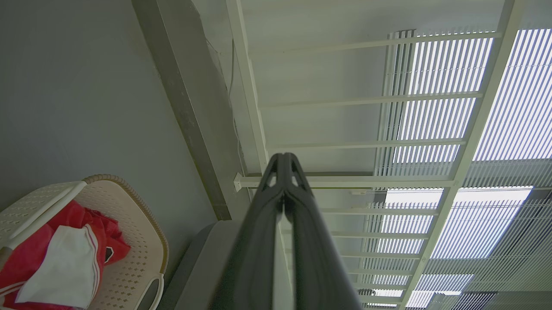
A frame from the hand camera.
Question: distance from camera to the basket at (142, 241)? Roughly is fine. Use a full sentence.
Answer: The distance between the lens and the basket at (142, 241) is 45 cm.

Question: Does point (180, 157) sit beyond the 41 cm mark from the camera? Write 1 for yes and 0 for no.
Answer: 1

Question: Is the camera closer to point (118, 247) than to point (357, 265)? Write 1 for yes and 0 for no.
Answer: 1

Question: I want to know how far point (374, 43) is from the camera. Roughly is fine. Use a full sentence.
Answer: From the viewpoint of this photo, point (374, 43) is 73 cm away.

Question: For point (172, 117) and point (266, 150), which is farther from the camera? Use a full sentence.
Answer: Of point (172, 117) and point (266, 150), the more distant from the viewpoint is point (266, 150).

